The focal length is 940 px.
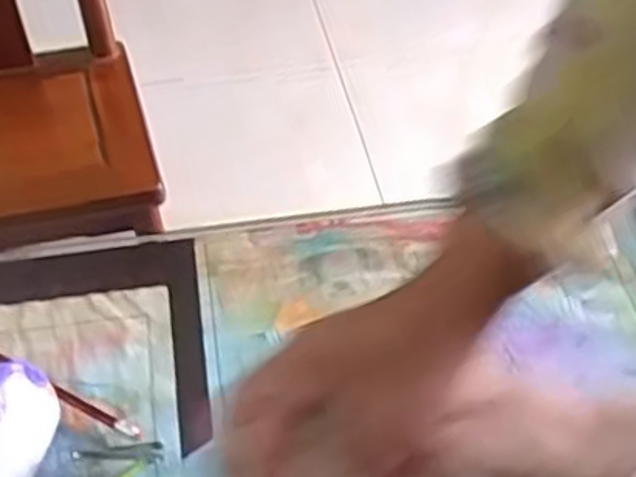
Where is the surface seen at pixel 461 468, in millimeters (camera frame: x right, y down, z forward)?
(62, 98, 392)

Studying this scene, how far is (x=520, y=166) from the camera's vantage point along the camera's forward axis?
14.58 inches

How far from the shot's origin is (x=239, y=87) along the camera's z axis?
5.496 feet

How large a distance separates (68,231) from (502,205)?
780 mm

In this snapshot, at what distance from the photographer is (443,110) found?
1878 millimetres

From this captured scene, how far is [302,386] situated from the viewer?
376 millimetres

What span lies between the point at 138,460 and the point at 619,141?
319mm

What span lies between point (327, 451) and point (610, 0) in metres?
0.213

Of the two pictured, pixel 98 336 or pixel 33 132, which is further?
pixel 33 132

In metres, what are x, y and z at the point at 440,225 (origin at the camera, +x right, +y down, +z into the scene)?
(0.088, -0.009, 0.667)

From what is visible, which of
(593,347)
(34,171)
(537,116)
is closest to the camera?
(537,116)

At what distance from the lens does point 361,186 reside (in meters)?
1.820

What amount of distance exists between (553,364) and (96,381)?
286mm

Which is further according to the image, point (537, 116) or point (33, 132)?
point (33, 132)

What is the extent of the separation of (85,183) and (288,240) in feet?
1.445

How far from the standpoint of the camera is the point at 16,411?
1.655ft

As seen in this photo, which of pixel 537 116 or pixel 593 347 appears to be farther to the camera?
pixel 593 347

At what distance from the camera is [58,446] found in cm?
54.7

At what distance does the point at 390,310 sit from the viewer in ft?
1.260

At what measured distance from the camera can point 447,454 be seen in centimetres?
39.1

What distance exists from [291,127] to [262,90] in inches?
3.27

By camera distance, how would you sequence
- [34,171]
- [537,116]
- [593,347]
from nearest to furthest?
[537,116] < [593,347] < [34,171]

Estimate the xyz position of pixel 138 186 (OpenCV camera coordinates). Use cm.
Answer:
(-19.6, -5.5, 104.3)
